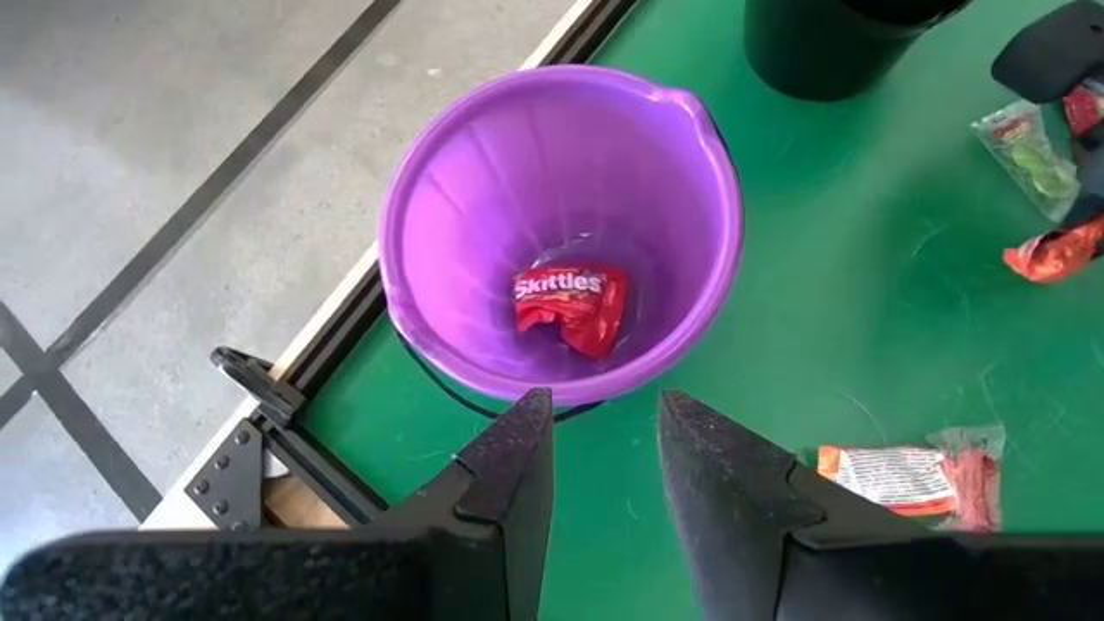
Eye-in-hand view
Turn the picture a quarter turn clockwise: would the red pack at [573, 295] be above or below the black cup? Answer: Above
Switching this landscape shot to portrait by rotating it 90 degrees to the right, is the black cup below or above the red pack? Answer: Below
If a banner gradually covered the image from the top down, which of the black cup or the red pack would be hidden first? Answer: The black cup
